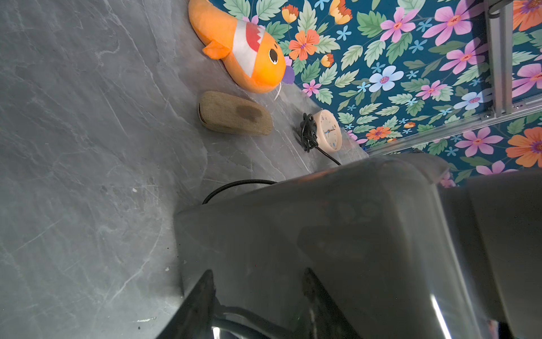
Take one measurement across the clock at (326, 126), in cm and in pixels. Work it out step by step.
Physical span ≈ 13.1 cm
Opposite edges: (324, 109), (331, 152)
Span in the image = √((331 − 324)² + (152 − 109)²) = 44 px
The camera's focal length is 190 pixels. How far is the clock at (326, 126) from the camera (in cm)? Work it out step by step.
Distance = focal length × physical span ÷ span in the image = 190 × 13.1 ÷ 44 = 56.6 cm
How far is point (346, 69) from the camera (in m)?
0.55
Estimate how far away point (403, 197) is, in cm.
7.0
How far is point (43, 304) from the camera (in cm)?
17.4
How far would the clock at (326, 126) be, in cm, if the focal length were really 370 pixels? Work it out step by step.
Distance = focal length × physical span ÷ span in the image = 370 × 13.1 ÷ 44 = 110.2 cm
